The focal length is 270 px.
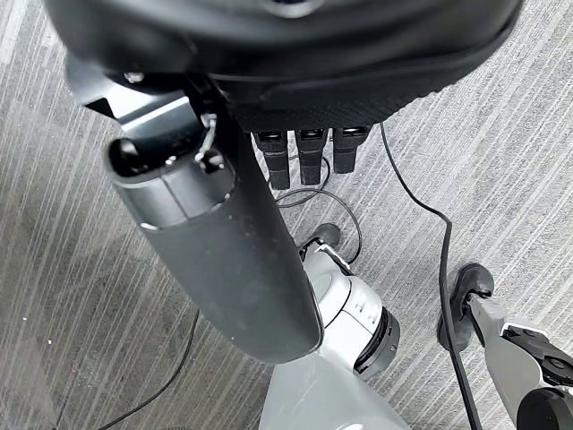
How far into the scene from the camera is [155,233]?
0.217 feet

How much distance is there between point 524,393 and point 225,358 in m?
0.591

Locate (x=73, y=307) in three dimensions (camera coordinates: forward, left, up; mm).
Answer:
(763, 598, -242)

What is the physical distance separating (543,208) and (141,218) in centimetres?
75.3

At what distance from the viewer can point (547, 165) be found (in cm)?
55.0

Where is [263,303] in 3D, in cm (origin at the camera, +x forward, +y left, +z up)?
(8.2, 0.7, -2.5)

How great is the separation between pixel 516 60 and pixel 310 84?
0.729 meters

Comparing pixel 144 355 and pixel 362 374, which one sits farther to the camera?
pixel 144 355

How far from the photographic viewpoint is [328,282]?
291 mm

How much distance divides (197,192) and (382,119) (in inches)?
1.94

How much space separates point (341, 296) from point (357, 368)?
0.249ft

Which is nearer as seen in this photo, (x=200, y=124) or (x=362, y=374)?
(x=200, y=124)

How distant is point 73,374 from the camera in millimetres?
787

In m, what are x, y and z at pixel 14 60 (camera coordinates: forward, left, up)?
(0.732, 0.749, 0.443)

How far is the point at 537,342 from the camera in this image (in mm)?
377

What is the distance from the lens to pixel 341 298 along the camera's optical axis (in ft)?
0.910

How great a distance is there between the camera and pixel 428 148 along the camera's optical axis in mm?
579

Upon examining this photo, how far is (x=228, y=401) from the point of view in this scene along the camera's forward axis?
700 mm

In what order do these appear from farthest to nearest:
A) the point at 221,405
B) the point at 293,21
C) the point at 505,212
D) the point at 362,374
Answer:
1. the point at 221,405
2. the point at 505,212
3. the point at 362,374
4. the point at 293,21

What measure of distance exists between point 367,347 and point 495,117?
55.4 cm

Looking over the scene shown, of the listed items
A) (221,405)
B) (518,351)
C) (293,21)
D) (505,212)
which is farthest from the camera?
(221,405)

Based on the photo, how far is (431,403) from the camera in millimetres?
628

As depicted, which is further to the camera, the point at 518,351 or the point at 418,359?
the point at 418,359
